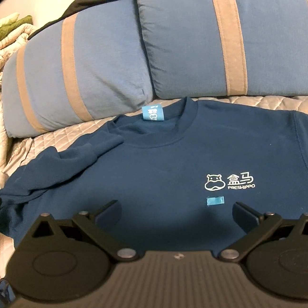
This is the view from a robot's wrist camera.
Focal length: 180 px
Operator: Would you mind estimating how wide the light blue neck label seen at x=153, y=113 is, in centimetres? A rough figure will do.
Robot: 4 cm
Operator: Is the navy sweatshirt seen at x=179, y=154 nearer to the camera than the white hippo logo seen at x=228, y=182, or the other way round?
Robot: the white hippo logo
Operator: How far off is the light blue neck label seen at x=153, y=113 from whoever took this picture, in centimetres? A rough figure will do.
Robot: 31 cm
